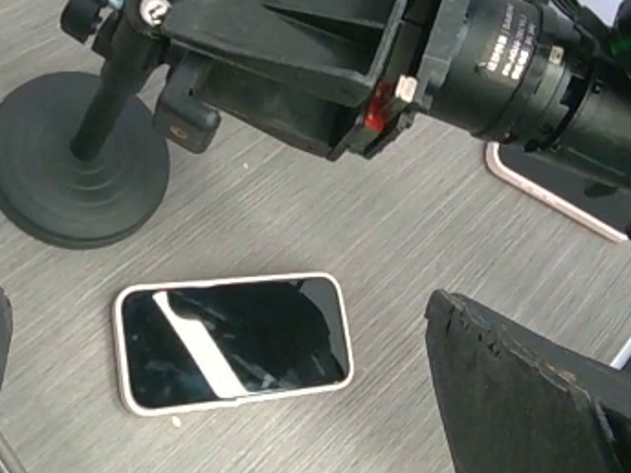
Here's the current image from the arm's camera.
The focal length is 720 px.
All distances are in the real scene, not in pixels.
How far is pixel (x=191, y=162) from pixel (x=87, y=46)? 10.1 centimetres.
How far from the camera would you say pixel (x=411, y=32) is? 26.7 centimetres.
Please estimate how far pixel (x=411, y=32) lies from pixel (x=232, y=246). 23.0 centimetres.
